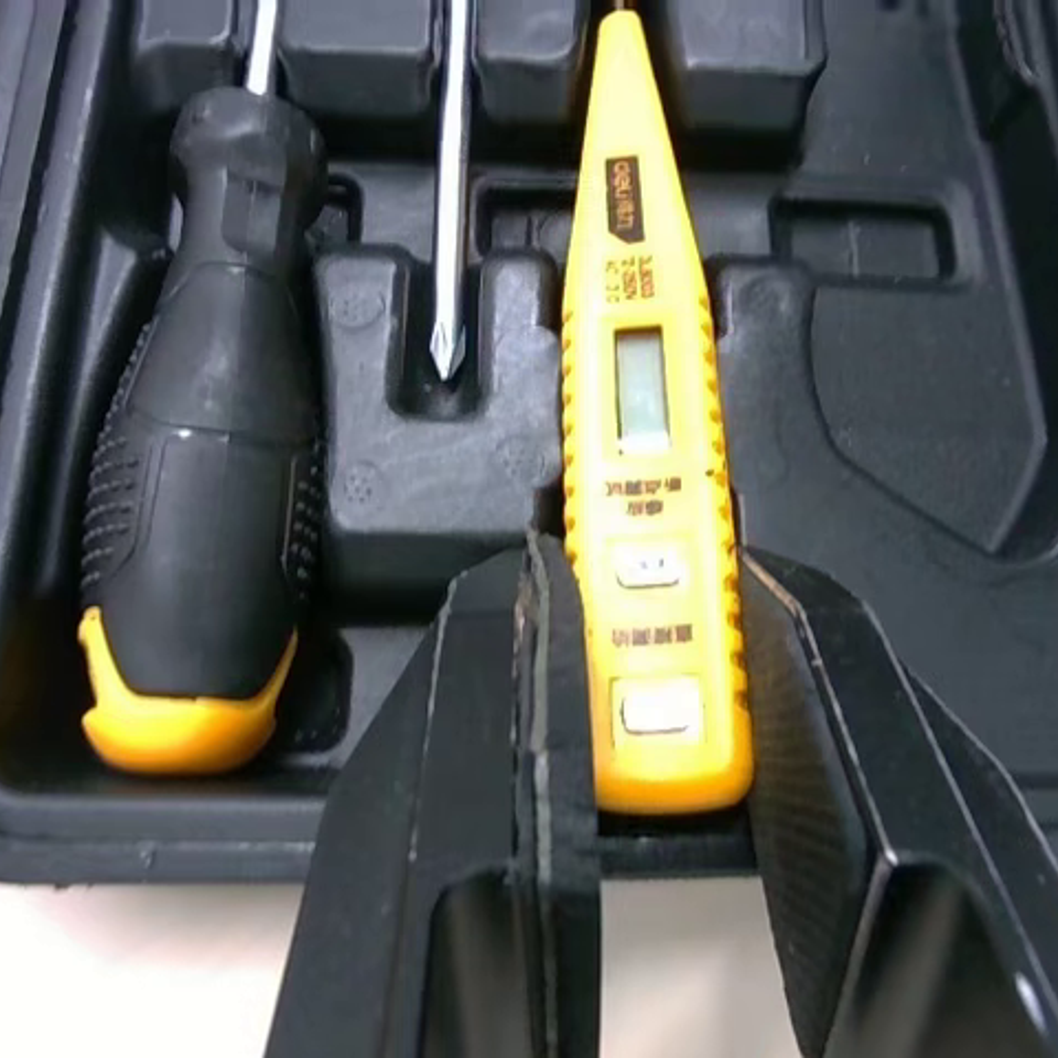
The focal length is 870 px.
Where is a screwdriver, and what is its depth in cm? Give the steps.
Position in the image: (203, 501)
Opposite edges: (119, 384), (313, 389)
Size in the image = √((313 − 119)² + (389 − 384)²) = 194 px
True size ≈ 2.2 cm
Distance = focal length × true size ÷ size in the image = 870 × 2.2 ÷ 194 = 9.9 cm
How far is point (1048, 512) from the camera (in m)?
0.11
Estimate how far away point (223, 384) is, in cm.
9.8
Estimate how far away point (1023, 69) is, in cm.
12.8
